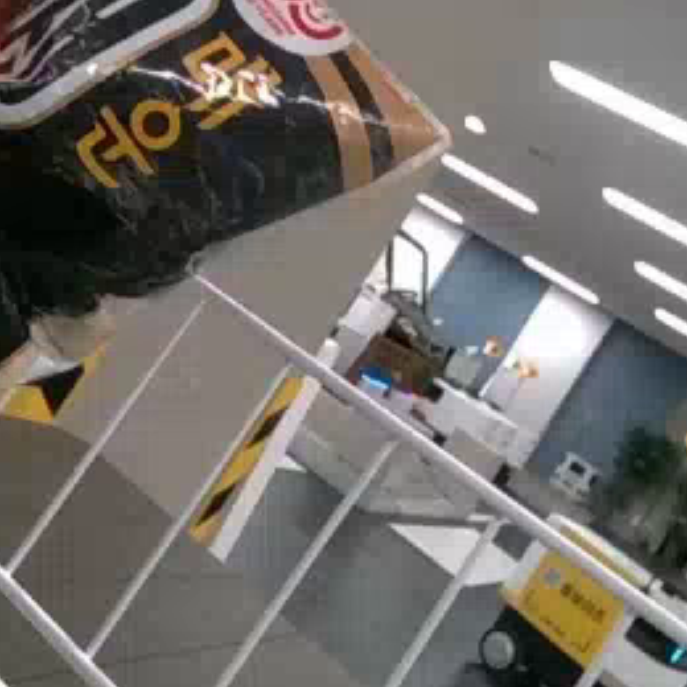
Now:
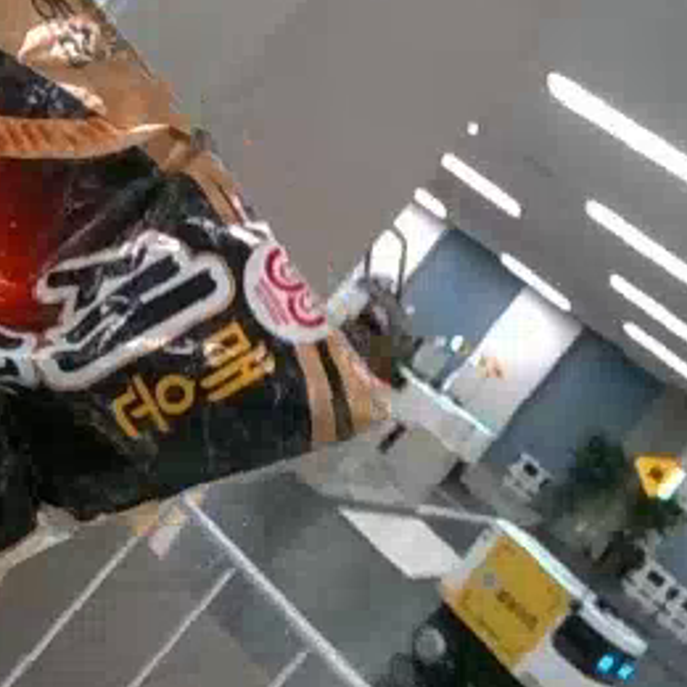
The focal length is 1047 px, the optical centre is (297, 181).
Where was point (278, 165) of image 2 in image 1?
hidden
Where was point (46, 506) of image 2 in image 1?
[38, 312]
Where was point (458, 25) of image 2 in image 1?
out of view
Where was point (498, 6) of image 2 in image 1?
out of view
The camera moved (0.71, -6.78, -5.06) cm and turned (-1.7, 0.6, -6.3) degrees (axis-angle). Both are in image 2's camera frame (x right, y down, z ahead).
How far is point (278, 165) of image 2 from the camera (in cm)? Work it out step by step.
Match in image 1: hidden, so can't triangulate
Depth by eye ≈ 173.3 cm
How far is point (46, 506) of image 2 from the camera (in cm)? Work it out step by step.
Match in image 1: (38, 312)
Lens distortion: small
Corrected for the turn = (38, 312) rotated by (1.7, -0.6, 6.3) degrees = (16, 251)
Shift in y = 251 − 506 = -255 px
Pixels from centre = 251 − 181 = 70 px
Depth = (focal length × move down − pixels from centre × move ahead) ÷ shift = (1047 × (-6.78) − 70 × (-5.06)) ÷ (-255) = (-7098.66 − (-354.2)) ÷ (-255) = -6744.46 ÷ (-255) = 26.4 cm
